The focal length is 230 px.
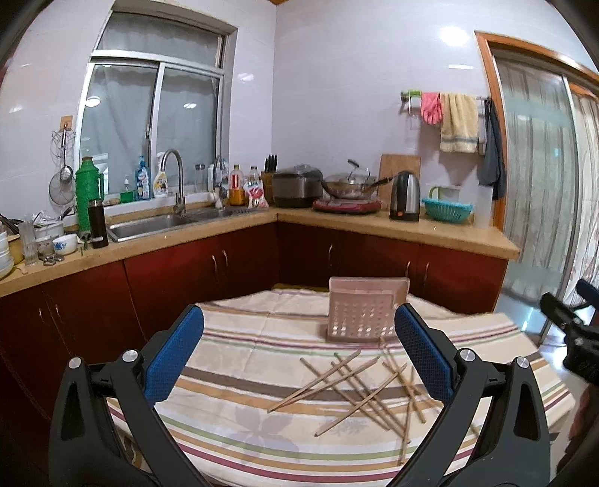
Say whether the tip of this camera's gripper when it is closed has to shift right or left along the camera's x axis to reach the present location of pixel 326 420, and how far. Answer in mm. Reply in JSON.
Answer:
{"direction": "right", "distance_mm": 45}

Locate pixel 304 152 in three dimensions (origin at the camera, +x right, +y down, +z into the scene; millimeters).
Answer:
(39, -684, 1684)

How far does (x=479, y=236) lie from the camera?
28.88 inches

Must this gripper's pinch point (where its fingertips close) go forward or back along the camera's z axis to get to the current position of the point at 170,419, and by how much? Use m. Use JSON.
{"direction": "forward", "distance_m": 0.131}

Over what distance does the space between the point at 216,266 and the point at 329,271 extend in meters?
0.517

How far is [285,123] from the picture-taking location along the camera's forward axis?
1.733 m

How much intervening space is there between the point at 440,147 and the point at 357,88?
2.302 ft

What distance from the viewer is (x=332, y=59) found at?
4.398 ft

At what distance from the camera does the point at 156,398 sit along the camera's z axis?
59mm

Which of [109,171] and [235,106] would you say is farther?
[235,106]

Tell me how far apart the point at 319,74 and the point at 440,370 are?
1.918 meters

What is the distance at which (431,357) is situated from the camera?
75mm

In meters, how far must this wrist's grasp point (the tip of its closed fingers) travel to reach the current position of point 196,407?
0.362

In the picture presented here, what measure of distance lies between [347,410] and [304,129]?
176.1 cm

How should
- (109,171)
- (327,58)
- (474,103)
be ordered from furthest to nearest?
1. (327,58)
2. (109,171)
3. (474,103)

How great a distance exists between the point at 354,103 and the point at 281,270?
121.5 centimetres

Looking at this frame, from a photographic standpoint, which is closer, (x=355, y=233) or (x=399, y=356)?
(x=399, y=356)

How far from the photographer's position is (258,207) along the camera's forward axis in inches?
53.46

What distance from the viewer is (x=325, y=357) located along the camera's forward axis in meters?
0.454

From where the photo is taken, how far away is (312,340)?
51.4cm

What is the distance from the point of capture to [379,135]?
1322mm

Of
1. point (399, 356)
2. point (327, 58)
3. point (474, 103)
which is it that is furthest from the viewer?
point (327, 58)

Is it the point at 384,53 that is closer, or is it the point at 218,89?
the point at 384,53

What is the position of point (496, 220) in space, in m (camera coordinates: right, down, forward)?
(1.127, -0.124, 0.961)

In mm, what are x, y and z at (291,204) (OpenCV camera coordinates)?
(-50, -212, 1310)

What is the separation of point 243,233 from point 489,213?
1.215 metres

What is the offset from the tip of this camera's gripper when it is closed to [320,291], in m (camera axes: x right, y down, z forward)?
(0.074, 0.145, 0.694)
